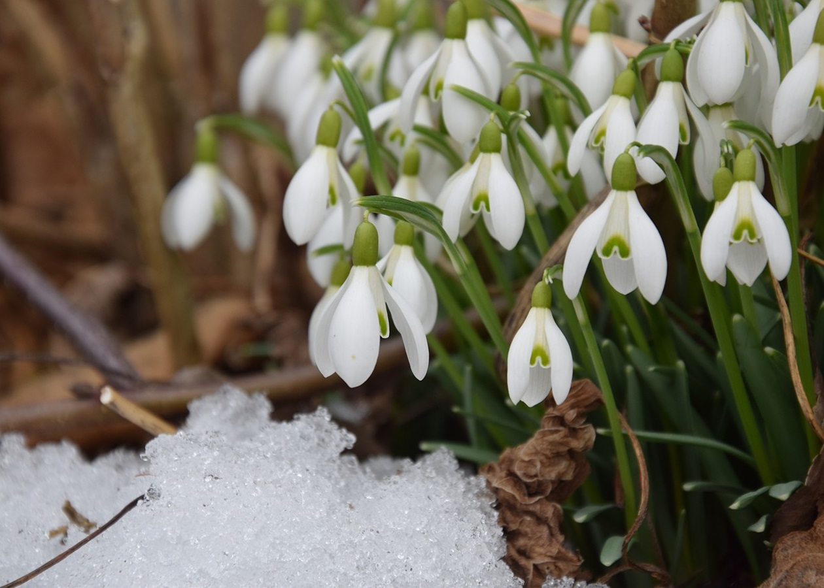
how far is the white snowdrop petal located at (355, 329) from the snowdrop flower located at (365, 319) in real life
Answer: 0.3 centimetres.
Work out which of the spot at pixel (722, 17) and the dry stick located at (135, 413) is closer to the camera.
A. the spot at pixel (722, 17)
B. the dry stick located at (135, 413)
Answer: A.
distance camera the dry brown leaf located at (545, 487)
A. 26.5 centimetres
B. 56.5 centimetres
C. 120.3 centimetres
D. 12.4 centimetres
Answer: A.
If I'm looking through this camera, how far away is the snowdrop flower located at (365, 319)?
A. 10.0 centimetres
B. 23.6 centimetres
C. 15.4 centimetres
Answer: B.
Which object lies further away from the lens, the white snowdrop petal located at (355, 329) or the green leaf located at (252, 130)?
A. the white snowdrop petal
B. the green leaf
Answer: B.
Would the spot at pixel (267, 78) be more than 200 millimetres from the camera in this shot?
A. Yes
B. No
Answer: A.
